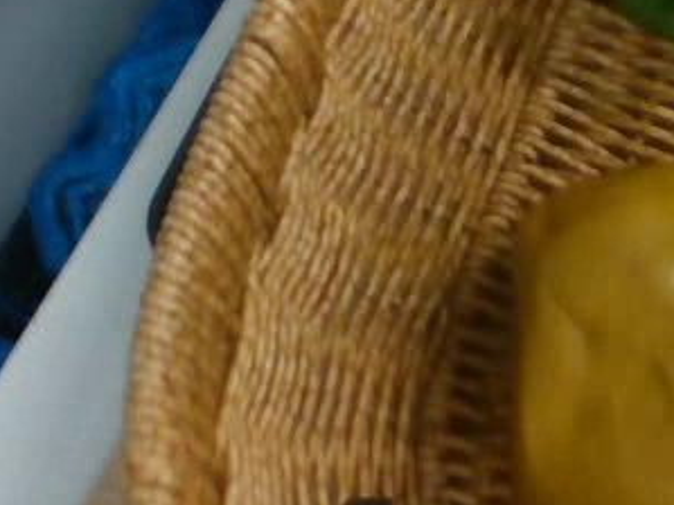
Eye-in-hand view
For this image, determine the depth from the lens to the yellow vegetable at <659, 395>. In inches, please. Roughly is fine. about 9 inches
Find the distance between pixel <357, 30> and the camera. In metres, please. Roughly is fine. about 0.28 metres
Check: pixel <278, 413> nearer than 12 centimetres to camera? no
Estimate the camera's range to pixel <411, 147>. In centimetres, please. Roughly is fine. about 30 centimetres
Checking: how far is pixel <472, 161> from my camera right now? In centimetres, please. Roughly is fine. about 31 centimetres
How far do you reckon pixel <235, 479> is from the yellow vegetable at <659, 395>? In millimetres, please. about 80 millimetres
